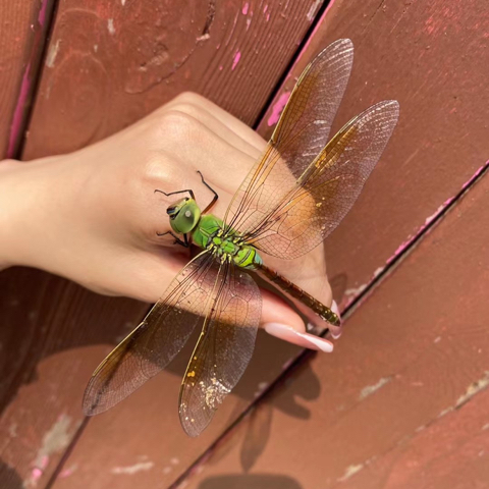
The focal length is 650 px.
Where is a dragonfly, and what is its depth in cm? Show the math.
Pixel: (241, 243)
Edges: (89, 415), (351, 45)
Size in pixels = √((351 − 89)² + (415 − 45)²) = 453 px
Physical size ≈ 11.2 cm
Depth = focal length × physical size ÷ size in pixels = 650 × 11.2 ÷ 453 = 16.1 cm
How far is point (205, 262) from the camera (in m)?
0.16
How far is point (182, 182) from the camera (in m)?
0.15
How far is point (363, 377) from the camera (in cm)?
20.8
